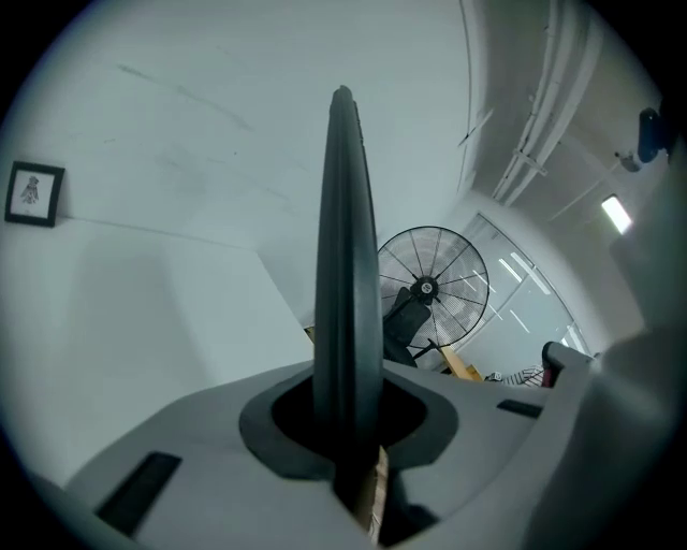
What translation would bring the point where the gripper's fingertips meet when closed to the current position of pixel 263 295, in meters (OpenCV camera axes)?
(-0.217, 0.000, 0.293)

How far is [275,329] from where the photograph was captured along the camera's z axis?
34.8 cm

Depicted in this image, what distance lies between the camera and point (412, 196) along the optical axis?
0.981 meters

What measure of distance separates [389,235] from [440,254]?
42.6 centimetres

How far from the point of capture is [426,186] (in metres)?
1.008

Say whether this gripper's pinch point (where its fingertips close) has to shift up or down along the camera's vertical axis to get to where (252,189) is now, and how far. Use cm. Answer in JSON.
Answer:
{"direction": "up", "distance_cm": 28.9}

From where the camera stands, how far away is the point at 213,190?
0.309 meters

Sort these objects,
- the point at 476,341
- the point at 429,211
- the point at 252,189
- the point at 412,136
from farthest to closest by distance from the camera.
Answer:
the point at 476,341 > the point at 429,211 > the point at 412,136 > the point at 252,189

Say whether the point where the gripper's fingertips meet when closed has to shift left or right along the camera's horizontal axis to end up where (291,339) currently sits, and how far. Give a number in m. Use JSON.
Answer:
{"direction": "left", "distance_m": 0.128}

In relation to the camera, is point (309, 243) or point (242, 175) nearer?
point (242, 175)

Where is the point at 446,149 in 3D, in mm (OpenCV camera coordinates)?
(683, -833, 801)

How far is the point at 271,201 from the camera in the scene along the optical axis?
0.443 metres

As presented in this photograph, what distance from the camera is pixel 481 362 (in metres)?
1.634

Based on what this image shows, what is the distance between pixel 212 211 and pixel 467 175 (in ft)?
7.606

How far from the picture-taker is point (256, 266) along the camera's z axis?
0.474 m

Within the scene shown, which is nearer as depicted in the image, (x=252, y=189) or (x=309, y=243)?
(x=252, y=189)

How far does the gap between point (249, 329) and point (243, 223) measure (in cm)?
31.6

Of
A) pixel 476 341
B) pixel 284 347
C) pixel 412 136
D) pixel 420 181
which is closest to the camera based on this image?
pixel 284 347

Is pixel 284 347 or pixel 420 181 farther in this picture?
pixel 420 181

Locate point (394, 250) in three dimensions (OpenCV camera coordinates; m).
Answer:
(0.328, -0.158, 0.990)

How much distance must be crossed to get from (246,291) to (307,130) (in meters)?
0.457

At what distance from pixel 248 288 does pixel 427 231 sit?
96.4 cm

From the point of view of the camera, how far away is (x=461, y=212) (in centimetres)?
194.3

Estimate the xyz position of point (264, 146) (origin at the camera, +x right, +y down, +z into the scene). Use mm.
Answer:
(-193, -320, 315)

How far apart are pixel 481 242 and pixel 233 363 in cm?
268.9

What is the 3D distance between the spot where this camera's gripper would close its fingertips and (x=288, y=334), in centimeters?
30.0

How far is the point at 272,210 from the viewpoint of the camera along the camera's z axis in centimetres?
46.6
